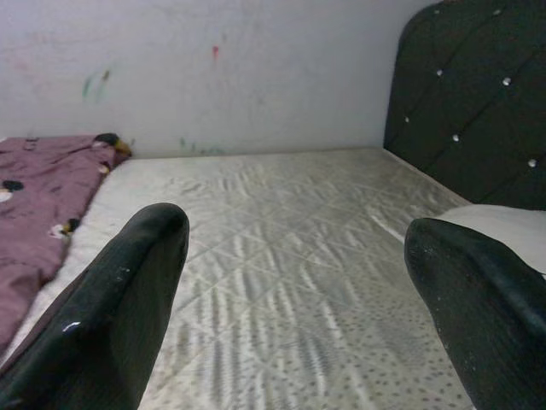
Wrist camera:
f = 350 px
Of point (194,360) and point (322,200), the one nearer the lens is point (194,360).
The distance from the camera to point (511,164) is 90.4 cm.
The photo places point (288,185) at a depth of 112.8 cm.
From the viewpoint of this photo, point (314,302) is 65.4 cm away.
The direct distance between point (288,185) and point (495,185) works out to 58.9 cm.
